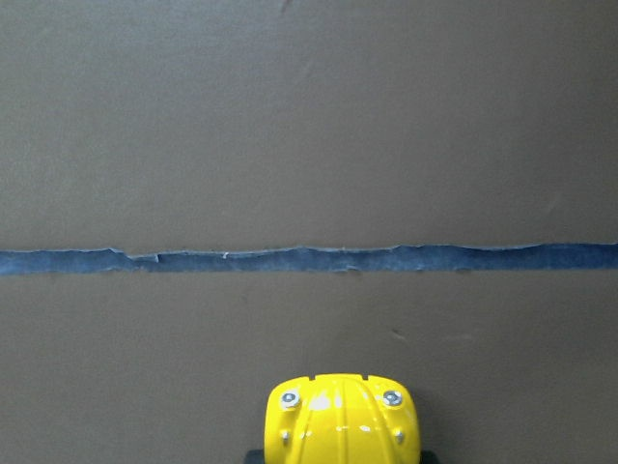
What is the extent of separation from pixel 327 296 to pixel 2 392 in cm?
12.6

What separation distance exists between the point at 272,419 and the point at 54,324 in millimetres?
96

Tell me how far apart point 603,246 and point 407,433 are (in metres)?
0.105

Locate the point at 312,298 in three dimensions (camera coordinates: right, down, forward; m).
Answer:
(0.001, 0.024, 0.167)

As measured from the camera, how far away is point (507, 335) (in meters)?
0.163

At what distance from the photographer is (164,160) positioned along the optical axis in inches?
6.96

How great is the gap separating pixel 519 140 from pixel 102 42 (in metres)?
0.172

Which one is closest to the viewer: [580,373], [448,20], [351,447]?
[351,447]

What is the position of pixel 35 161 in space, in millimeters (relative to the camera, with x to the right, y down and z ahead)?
(-109, -29, 178)

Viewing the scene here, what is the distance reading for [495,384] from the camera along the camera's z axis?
0.526 feet

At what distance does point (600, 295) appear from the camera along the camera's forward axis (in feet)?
0.537

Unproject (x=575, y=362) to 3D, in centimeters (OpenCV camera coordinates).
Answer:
(9.5, 4.6, 16.1)

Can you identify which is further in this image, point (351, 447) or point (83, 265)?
point (83, 265)

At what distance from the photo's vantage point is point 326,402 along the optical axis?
128mm

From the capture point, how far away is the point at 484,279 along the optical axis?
0.166 meters

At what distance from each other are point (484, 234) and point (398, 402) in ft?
0.242

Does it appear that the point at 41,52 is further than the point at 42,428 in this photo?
Yes

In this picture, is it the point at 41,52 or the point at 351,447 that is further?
the point at 41,52

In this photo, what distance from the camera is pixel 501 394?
16.0cm

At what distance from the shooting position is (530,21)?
0.590 feet

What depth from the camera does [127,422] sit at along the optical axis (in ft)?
0.534

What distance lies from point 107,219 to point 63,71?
6.6 cm

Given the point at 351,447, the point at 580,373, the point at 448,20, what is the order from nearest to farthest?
the point at 351,447, the point at 580,373, the point at 448,20
